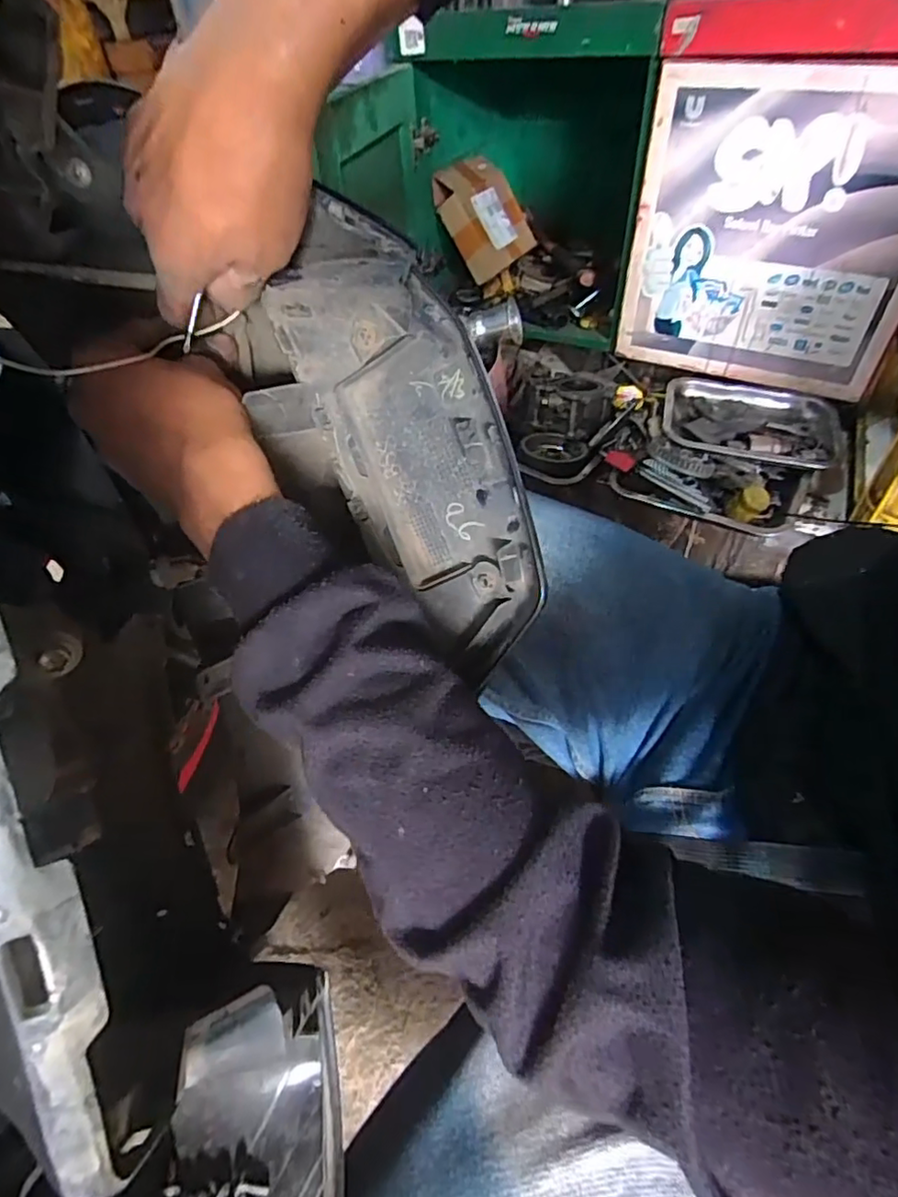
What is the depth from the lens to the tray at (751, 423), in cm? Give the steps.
Opposite edges: (663, 409), (841, 438)
Actual size parallel to the image plane ~ 28.7 cm
Apparent size = sqrt((841 - 663)**2 + (438 - 409)**2) = 180 px
Focal length ~ 590 px
Distance = focal length * actual size / apparent size = 590 * 28.7 / 180 = 94.1 cm
